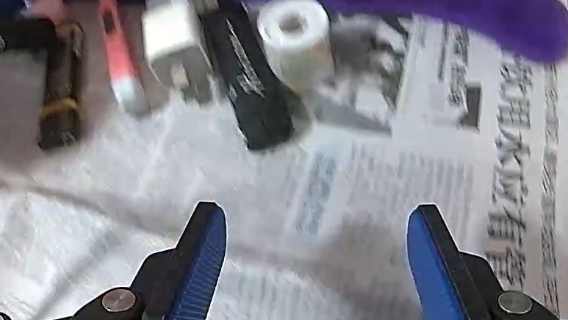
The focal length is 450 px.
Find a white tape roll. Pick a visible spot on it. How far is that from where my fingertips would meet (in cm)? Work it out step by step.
Where the fingertips would meet: pixel (321, 223), depth ~ 12.9 cm
White tape roll: pixel (293, 25), depth ~ 19.1 cm
Ahead = object depth - fingertip depth = 19.1 - 12.9 = 6.2 cm
Right of the fingertips ~ -1.2 cm
Down from the fingertips ~ -6.8 cm
Straight-line distance = sqrt(ahead**2 + right**2 + down**2) = sqrt(6.2**2 + (-1.2)**2 + (-6.8)**2) = 9.3 cm
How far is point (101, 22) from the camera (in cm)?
24.0
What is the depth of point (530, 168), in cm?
16.9
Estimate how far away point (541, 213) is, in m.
0.16
